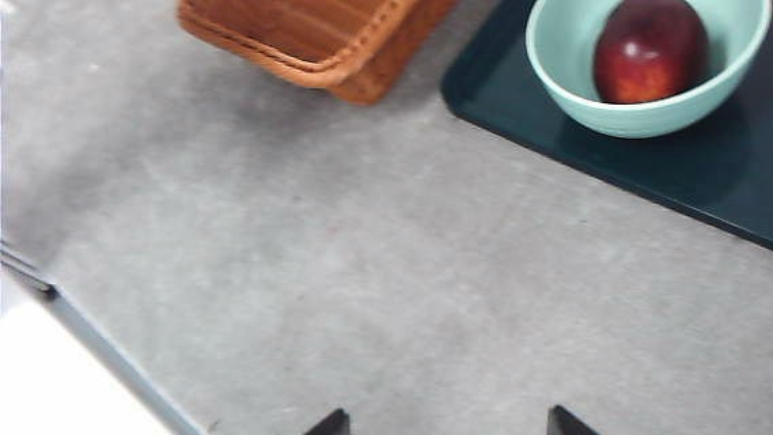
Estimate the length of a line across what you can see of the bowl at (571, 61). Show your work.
Actual size ≈ 11.4 cm
Opposite edges: (526, 47), (760, 47)
Size in pixels = 760 - 526 = 234 px
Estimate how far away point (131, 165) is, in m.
0.493
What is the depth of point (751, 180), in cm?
32.4
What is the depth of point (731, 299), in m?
0.305
